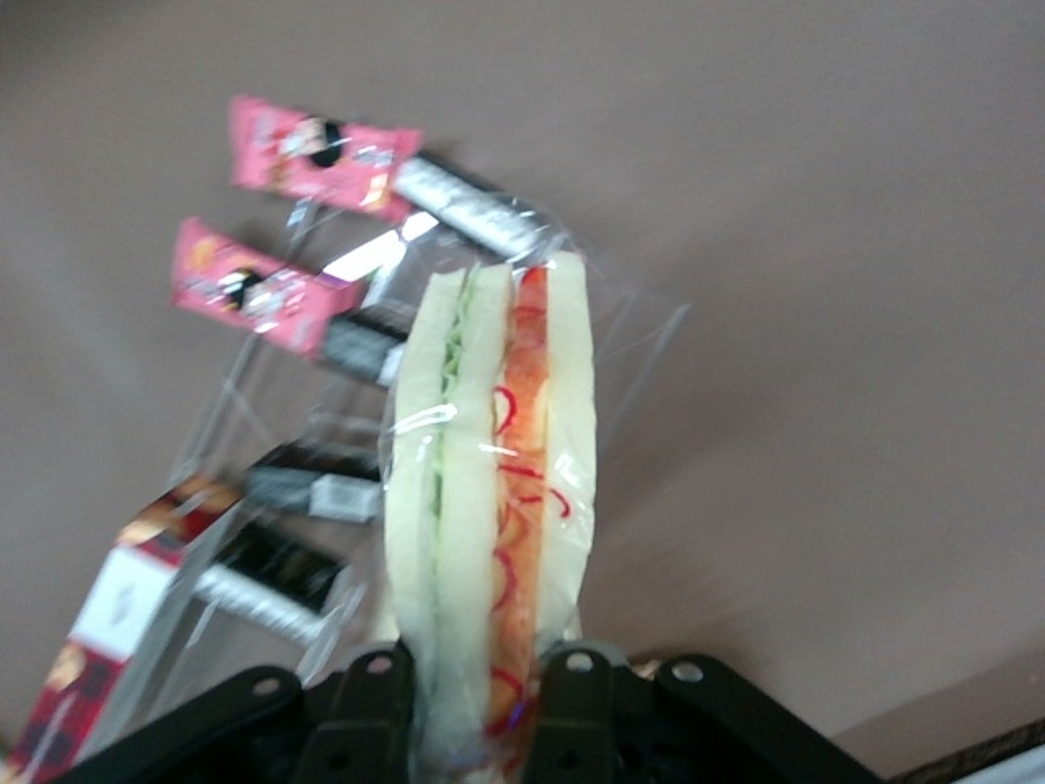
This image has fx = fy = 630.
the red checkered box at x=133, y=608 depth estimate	400 mm
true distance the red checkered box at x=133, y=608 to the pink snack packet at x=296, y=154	307 mm
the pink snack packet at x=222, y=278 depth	403 mm
